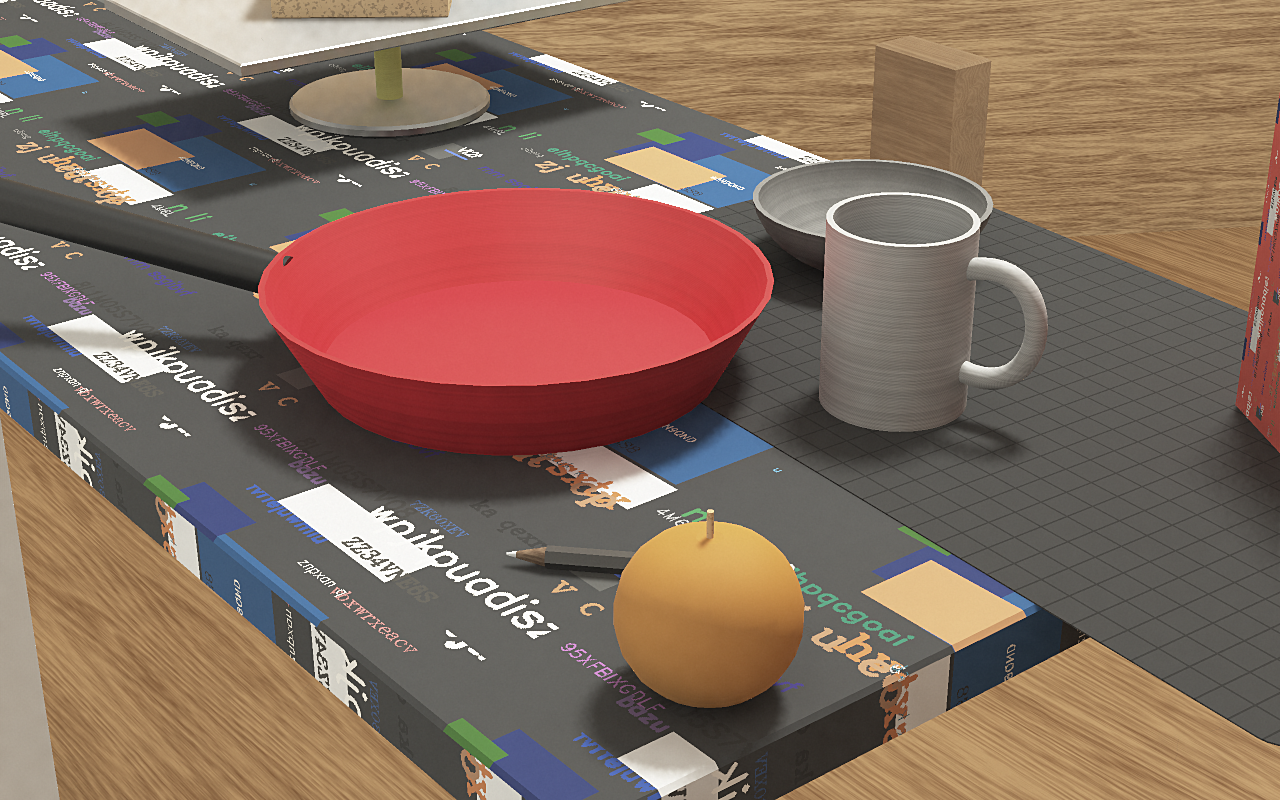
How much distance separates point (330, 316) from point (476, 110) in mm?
348

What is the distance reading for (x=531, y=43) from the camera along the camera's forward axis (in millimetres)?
3245

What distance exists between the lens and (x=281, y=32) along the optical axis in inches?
47.43

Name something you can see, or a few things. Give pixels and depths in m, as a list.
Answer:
- mug (911, 312): 0.877 m

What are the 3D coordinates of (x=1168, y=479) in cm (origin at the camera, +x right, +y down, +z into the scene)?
(22.5, 3.4, 86.1)

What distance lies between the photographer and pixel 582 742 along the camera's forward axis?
0.692 m

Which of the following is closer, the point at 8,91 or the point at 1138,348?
the point at 1138,348

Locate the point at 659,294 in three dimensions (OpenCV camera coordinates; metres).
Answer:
(0.010, -0.053, 1.025)

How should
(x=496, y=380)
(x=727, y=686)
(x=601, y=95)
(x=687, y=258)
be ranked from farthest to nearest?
(x=601, y=95)
(x=687, y=258)
(x=496, y=380)
(x=727, y=686)

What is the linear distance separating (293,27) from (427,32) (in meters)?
0.081

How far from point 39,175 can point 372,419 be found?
0.425 m

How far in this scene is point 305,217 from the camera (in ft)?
3.759

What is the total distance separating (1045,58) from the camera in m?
3.384

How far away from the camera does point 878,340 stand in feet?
2.903

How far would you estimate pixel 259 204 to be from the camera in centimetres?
116.5

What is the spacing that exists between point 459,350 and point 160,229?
6.14 inches

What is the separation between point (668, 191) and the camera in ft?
3.883

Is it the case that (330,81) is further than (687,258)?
Yes
